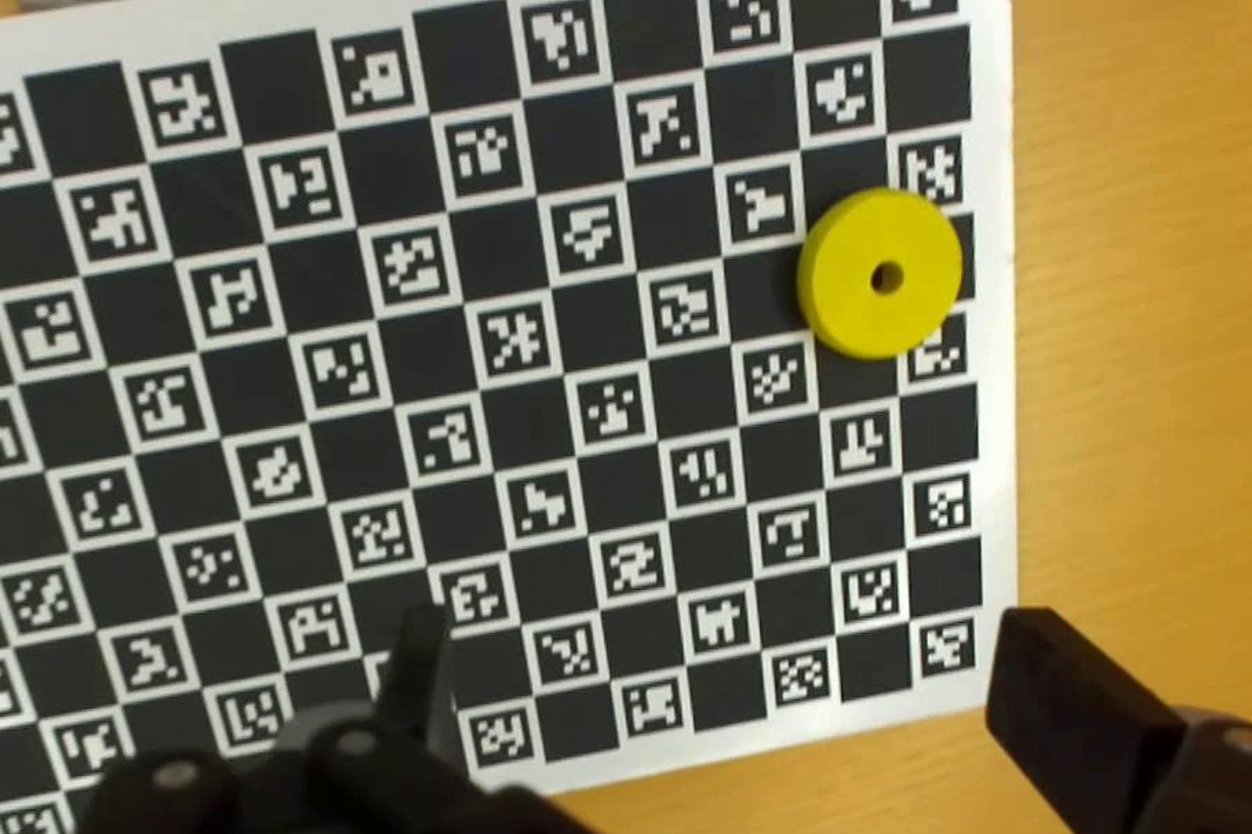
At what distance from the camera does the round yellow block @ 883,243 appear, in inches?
about 8.8 inches
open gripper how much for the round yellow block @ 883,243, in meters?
about 0.037 meters
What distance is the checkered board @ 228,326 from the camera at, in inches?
about 8.8 inches
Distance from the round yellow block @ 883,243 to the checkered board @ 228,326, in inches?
about 5.7 inches
